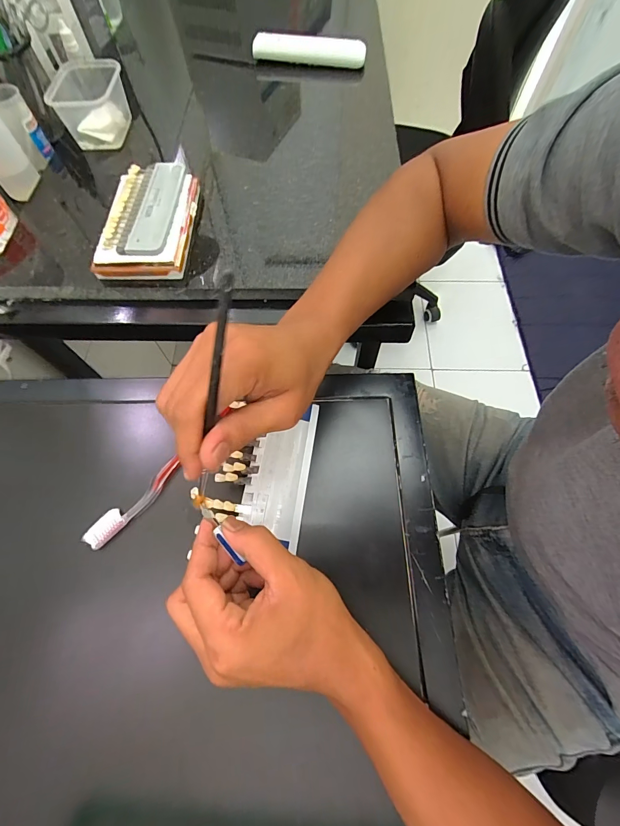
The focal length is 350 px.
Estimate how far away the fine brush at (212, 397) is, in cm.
21.2
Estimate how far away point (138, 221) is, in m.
0.389
